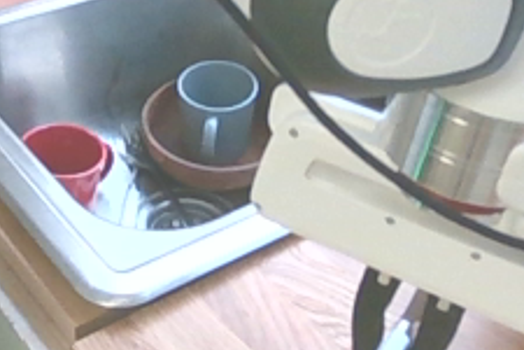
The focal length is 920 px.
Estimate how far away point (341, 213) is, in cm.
48.2
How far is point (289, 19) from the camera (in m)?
0.339
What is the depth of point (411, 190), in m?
0.443
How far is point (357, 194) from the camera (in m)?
0.473
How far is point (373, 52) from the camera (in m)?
0.343
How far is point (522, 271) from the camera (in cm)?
44.0
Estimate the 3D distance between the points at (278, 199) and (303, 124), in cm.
5.1
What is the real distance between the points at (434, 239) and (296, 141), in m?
0.083
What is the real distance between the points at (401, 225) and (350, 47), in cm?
15.6
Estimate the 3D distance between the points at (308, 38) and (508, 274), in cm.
18.7
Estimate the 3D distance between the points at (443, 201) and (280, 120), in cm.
9.2
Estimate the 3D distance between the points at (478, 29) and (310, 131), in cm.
13.9
